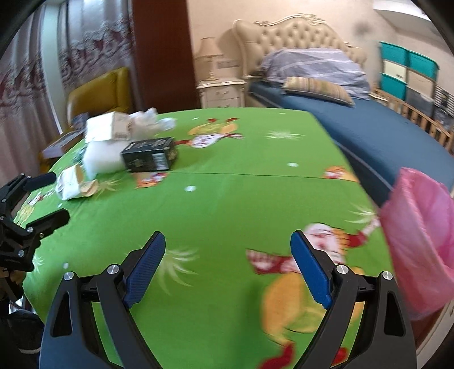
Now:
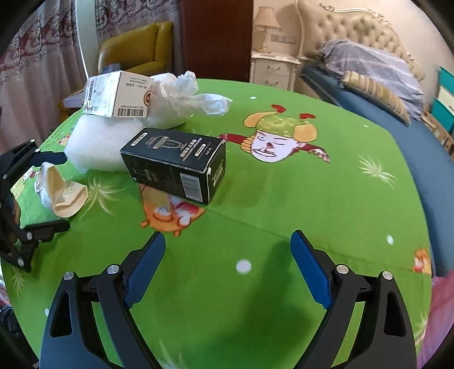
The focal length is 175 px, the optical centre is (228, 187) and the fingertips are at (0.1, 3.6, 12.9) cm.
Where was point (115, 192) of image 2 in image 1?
[117, 181]
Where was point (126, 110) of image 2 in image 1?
[118, 135]
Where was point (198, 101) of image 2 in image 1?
[158, 124]
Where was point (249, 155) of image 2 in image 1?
[191, 147]
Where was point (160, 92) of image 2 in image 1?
[136, 123]
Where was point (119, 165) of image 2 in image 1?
[118, 165]
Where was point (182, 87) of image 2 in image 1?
[149, 118]
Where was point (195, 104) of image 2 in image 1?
[157, 126]
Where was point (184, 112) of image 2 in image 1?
[151, 132]
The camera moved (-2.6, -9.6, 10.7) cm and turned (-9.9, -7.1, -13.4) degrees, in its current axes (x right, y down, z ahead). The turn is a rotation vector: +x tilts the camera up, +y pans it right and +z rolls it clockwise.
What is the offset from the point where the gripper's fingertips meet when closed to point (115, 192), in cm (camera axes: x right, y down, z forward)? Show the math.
Match in image 1: (117, 181)
Lens distortion: too large to triangulate
Depth by eye ≈ 14.6 cm
Right of the camera ≈ -11.1 cm
Down from the camera ≈ 0.5 cm
Offset = (right, down, depth) - fingertips = (-11.1, 0.5, 14.6) - (0.1, 3.6, 12.9) = (-11.2, -3.1, 1.7) cm
Between the fingers? no
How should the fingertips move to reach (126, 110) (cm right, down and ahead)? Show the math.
Match in image 1: (118, 135)
Lens distortion: too large to triangulate
Depth by eye ≈ 14.5 cm
Right of the camera ≈ -10.6 cm
Down from the camera ≈ -8.0 cm
Offset = (right, down, depth) - fingertips = (-10.6, -8.0, 14.5) - (0.1, 3.6, 12.9) = (-10.7, -11.6, 1.6) cm
Between the fingers? no
